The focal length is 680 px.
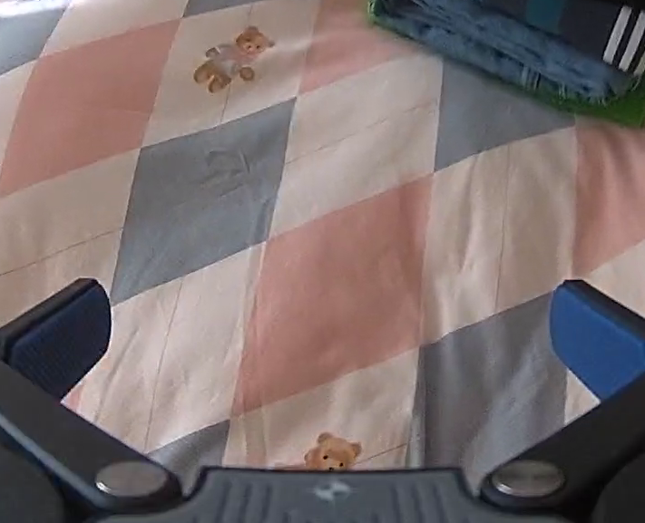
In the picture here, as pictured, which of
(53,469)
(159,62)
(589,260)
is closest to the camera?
(53,469)

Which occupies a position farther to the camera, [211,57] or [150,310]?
[211,57]

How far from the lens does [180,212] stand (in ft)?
1.728

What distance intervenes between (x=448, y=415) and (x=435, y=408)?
0.010m

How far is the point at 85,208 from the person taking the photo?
531mm

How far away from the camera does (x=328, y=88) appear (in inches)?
22.27

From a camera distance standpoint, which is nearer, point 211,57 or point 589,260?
point 589,260

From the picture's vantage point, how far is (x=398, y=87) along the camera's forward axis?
0.557m

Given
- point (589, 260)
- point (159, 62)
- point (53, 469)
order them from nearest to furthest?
point (53, 469) → point (589, 260) → point (159, 62)

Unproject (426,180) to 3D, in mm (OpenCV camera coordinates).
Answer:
(80, -61, 520)

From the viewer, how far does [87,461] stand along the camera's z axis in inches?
2.81

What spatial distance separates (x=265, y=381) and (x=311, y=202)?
14.3 centimetres

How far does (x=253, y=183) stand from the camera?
0.532 metres

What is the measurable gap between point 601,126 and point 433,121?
14.5 centimetres

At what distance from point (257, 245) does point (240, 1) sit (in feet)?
0.829

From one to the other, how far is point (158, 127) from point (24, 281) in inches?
6.74

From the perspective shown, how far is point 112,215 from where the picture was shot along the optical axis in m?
0.529

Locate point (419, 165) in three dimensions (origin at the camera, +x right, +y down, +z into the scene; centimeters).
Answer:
(7.6, -7.4, 52.5)

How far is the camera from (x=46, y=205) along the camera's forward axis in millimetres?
531

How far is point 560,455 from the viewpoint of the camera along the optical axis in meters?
0.072

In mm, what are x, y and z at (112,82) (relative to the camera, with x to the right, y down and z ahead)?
(-187, -153, 567)

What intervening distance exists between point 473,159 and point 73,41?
373 millimetres

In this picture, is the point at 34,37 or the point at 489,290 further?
the point at 34,37
